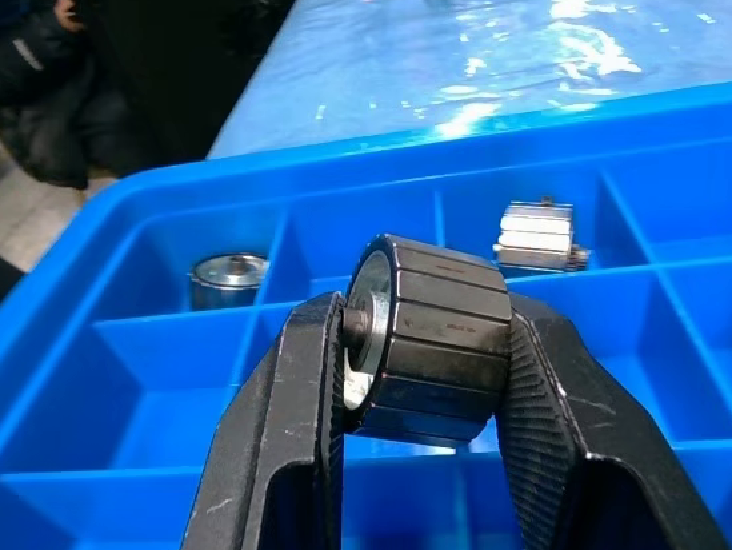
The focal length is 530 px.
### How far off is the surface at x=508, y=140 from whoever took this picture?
15.3 cm

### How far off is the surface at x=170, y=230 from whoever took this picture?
17.7 cm

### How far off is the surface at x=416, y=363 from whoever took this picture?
8.0 cm

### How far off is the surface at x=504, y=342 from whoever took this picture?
8.4 cm

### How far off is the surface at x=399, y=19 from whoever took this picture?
43.3 cm

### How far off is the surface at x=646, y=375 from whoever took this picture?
13.9 cm

